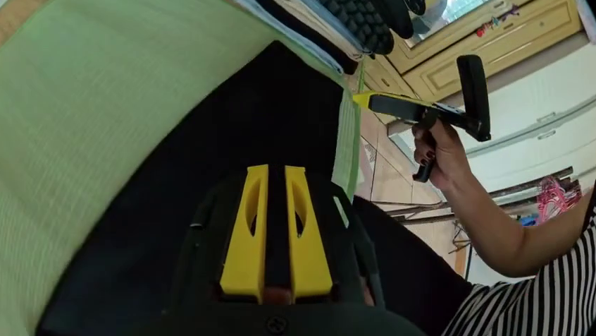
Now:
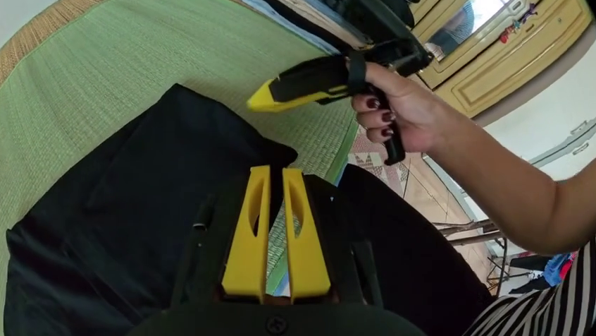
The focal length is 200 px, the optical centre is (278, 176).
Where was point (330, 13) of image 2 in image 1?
[329, 17]
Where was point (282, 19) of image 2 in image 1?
[268, 16]
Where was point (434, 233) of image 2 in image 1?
[424, 252]
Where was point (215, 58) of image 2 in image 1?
[201, 81]
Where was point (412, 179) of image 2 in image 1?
[380, 158]
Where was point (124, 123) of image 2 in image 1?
[108, 197]
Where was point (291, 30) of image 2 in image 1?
[279, 31]
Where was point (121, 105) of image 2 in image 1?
[96, 170]
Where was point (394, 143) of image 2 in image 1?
moved
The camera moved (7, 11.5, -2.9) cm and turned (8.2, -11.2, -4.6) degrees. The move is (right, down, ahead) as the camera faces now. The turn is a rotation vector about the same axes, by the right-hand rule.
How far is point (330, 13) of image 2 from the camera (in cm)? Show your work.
Match in image 1: (329, 17)
Lens distortion: too large to triangulate
Depth ≈ 36.3 cm
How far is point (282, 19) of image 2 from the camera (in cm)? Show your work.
Match in image 1: (268, 16)
Lens distortion: too large to triangulate
Depth ≈ 42.8 cm
